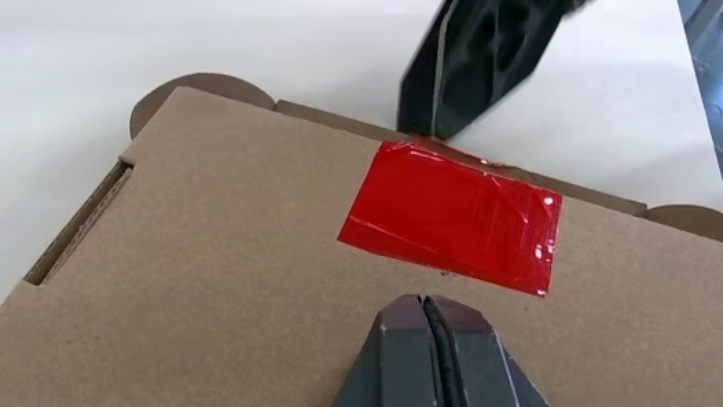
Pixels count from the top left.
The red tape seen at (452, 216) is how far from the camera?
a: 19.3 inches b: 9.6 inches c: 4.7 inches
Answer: c
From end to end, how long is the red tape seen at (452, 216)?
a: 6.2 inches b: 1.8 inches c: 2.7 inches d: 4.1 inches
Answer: b
